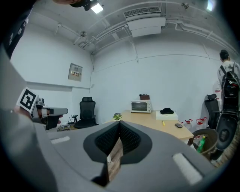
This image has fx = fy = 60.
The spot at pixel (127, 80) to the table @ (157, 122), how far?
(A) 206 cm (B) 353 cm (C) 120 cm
C
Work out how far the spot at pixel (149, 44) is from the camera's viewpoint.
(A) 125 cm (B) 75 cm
A
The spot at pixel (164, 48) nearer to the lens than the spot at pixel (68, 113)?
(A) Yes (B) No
A
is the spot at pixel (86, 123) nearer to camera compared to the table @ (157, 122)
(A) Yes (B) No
B
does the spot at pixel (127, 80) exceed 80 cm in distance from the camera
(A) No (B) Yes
B
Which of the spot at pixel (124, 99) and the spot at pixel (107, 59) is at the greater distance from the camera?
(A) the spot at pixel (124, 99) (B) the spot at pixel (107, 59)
B
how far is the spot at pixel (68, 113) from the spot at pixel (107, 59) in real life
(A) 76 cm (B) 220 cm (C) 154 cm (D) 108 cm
B
